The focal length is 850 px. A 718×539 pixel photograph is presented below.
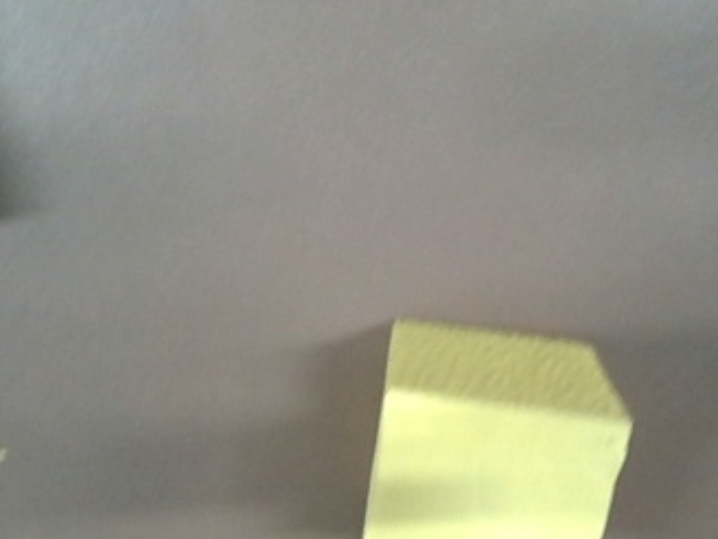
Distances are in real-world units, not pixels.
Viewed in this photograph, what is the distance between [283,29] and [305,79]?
0.048 ft

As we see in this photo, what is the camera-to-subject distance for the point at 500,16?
23.5 cm

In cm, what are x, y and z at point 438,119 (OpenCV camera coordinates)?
(2.2, -4.2, 24.3)

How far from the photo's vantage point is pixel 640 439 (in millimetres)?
261

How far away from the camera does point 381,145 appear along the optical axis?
0.806 feet

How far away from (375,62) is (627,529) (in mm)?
166

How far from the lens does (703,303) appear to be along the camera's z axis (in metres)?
0.25

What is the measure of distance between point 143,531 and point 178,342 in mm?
71

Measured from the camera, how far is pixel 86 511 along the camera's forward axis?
0.28 metres

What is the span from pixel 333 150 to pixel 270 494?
115 mm

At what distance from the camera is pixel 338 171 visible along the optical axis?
0.816 feet

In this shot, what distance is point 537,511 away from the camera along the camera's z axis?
0.20 metres

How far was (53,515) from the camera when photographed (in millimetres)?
286

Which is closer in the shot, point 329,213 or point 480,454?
point 480,454

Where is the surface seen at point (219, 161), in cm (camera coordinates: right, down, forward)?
(-4.1, -3.1, 25.1)

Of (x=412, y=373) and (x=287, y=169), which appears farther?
(x=287, y=169)

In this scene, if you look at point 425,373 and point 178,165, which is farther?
point 178,165
